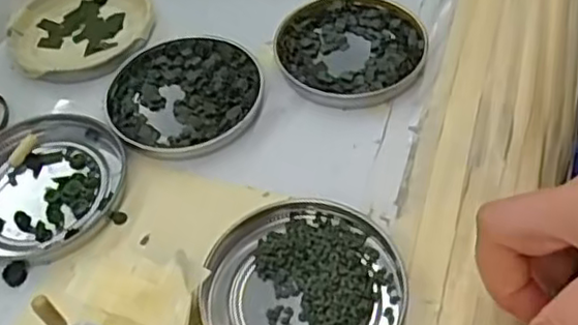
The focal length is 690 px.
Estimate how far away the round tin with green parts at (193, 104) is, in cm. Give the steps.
Edge pixels: (105, 100), (263, 100)
Actual size: about 8.1 cm
Apparent size = 263 - 105 = 158 px
Depth = focal length * actual size / apparent size = 690 * 8.1 / 158 = 35.4 cm
